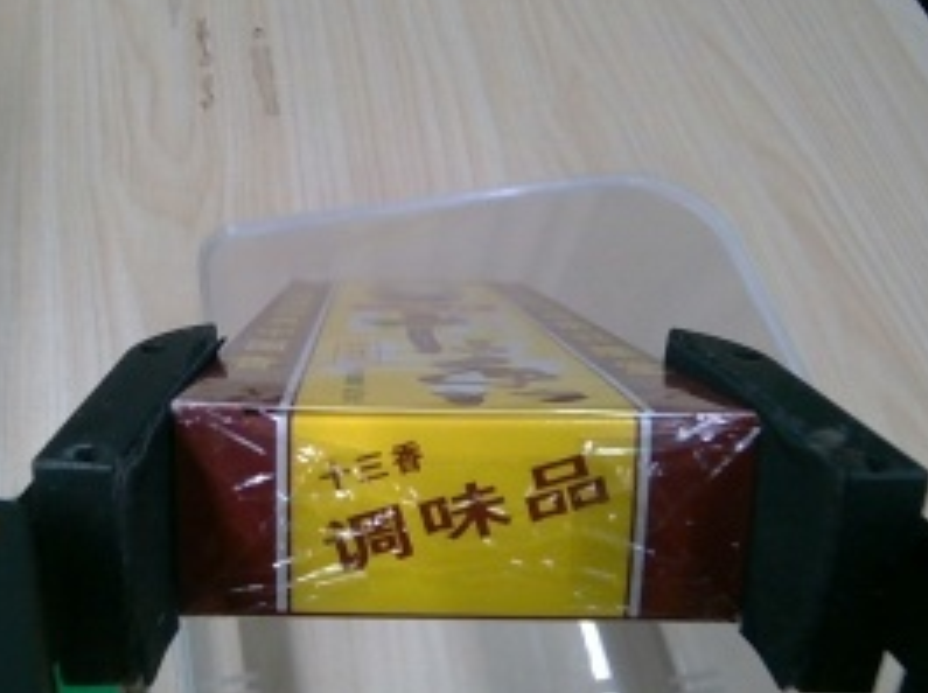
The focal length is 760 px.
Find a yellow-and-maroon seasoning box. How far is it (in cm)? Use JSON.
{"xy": [453, 460], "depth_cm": 7.4}
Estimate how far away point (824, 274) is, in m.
0.291
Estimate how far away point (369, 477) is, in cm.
7.5
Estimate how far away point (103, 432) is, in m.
0.072
